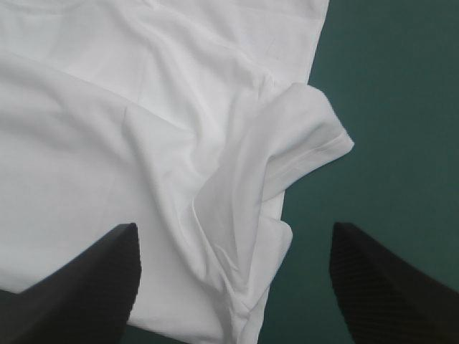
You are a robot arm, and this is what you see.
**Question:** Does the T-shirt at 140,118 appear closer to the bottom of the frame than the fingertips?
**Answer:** no

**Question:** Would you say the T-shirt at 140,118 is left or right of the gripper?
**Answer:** left

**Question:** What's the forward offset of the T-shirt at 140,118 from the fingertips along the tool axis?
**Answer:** approx. 19.7 centimeters

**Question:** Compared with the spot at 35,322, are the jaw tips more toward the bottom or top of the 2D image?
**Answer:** top

